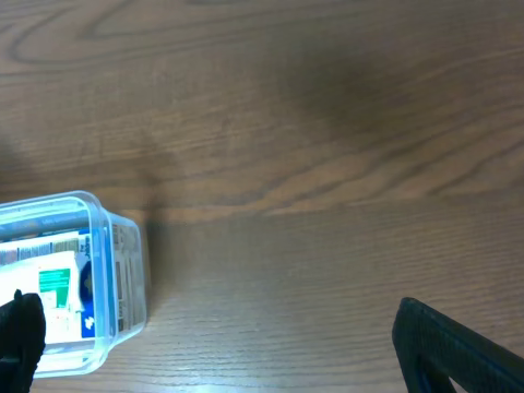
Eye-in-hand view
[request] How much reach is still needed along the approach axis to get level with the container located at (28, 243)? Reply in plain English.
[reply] Depth-wise, along the approach, the container located at (28, 243) lies in front of the fingers by 20.3 cm.
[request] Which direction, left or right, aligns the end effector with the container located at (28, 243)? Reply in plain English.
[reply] Relative to the gripper, the container located at (28, 243) is on the left.
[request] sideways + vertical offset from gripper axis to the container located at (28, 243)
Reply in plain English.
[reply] The alignment correction needed for the container located at (28, 243) in the gripper's frame is 17.5 cm to the left and 10.4 cm down.
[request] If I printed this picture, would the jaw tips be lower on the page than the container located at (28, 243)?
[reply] Yes.
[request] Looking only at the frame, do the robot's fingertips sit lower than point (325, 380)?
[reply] No.
